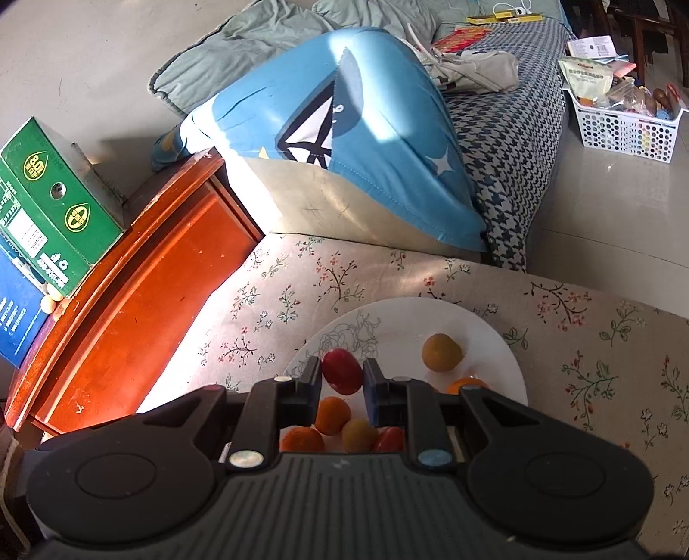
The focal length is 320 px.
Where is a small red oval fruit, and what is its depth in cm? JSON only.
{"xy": [343, 372], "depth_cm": 13.2}
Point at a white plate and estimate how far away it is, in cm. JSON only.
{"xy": [388, 331], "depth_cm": 26.2}
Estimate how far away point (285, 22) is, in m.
0.614
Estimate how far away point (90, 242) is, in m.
0.283
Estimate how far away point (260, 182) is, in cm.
38.1
